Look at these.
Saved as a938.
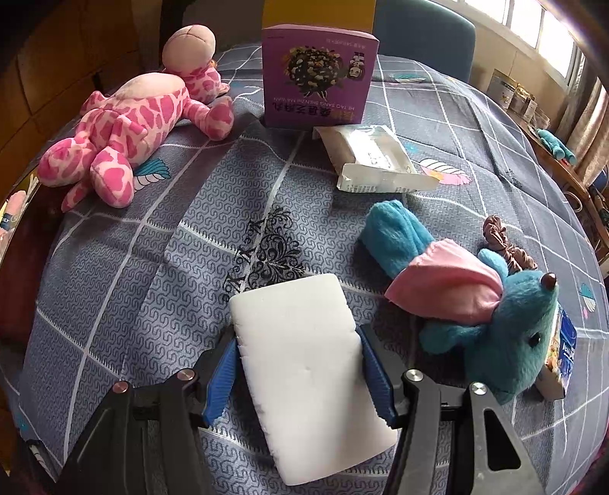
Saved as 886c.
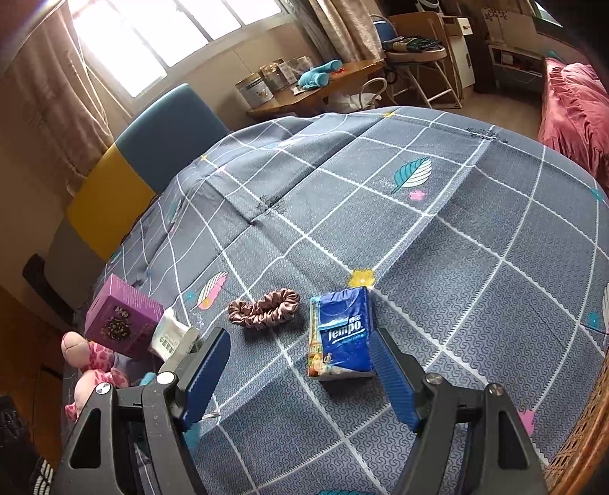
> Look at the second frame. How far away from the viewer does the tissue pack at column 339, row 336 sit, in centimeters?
About 17.0 centimeters
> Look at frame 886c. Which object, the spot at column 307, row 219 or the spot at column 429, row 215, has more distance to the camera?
The spot at column 307, row 219
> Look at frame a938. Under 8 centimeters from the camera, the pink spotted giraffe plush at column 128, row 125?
No
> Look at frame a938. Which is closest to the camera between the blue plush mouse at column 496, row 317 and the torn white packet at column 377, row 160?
The blue plush mouse
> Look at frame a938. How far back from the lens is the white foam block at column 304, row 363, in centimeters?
About 9.5 centimeters
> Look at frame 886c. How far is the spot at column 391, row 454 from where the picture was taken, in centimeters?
About 11.0 centimeters
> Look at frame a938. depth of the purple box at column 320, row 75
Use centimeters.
About 17.7 centimeters
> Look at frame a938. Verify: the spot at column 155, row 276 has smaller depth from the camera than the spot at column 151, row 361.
No
